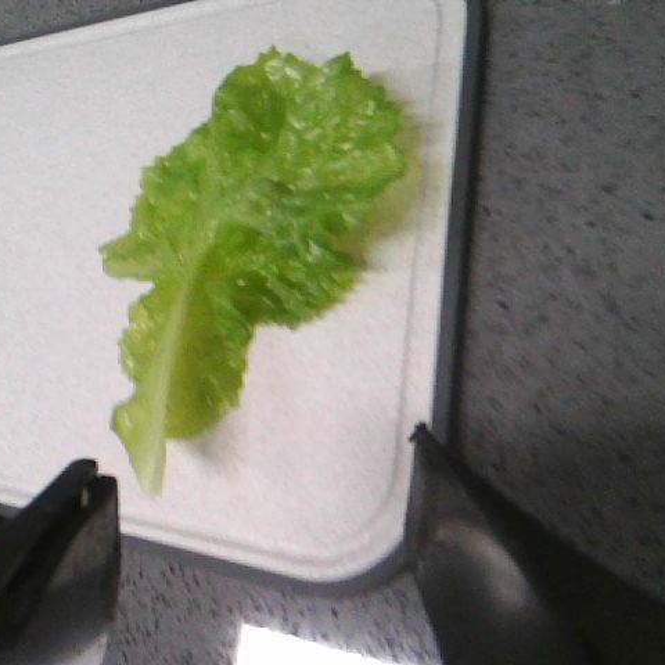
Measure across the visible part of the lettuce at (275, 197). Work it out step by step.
Physical span ≈ 14.2 cm
Edge pixels: (123, 367), (377, 84)
Span in the image = √((377 - 123)² + (367 - 84)²) = 380 px
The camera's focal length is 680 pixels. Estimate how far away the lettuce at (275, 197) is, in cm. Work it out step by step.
Distance = focal length × physical span / span in the image = 680 × 14.2 / 380 = 25.4 cm
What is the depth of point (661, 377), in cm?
19.6
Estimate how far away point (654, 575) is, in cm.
18.2
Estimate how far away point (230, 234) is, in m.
0.253
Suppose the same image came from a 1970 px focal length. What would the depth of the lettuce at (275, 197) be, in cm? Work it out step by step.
Distance = focal length × physical span / span in the image = 1970 × 14.2 / 380 = 73.6 cm
